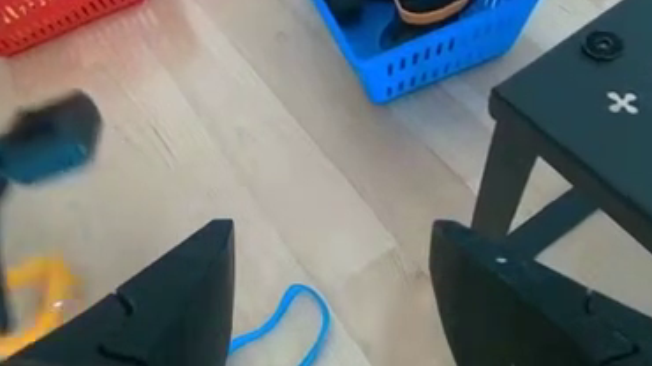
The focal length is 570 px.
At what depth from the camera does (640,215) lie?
0.426ft

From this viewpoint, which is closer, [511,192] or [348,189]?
[511,192]

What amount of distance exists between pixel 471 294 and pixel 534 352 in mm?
17

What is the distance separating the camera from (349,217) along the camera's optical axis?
0.308 meters

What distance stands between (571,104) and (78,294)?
0.269m

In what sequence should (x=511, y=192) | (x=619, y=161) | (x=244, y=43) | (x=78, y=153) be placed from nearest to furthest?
(x=619, y=161)
(x=511, y=192)
(x=78, y=153)
(x=244, y=43)

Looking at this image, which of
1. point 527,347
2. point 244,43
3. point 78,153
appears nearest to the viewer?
point 527,347

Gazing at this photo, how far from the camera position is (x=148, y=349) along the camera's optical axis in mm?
60

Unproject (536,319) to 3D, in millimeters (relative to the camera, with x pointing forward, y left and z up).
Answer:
(74, -26, -17)

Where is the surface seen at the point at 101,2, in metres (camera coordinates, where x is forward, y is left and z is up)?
(0.402, 0.166, 0.133)

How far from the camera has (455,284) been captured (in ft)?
0.318

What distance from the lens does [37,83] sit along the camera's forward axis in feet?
1.287

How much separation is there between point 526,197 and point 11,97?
34.5cm

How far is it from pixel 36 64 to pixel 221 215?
0.205m

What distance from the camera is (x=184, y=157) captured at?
34.3 centimetres

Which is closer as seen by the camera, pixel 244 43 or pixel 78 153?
pixel 78 153

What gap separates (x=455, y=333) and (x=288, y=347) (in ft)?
0.636

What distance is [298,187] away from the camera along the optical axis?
1.053 ft

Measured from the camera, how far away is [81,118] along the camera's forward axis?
0.242 m

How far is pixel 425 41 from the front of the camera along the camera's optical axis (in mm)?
291

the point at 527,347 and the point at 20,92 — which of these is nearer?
the point at 527,347

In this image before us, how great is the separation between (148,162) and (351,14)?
0.158 m

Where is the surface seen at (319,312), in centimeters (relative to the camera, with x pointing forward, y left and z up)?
(28.5, 0.4, -6.3)
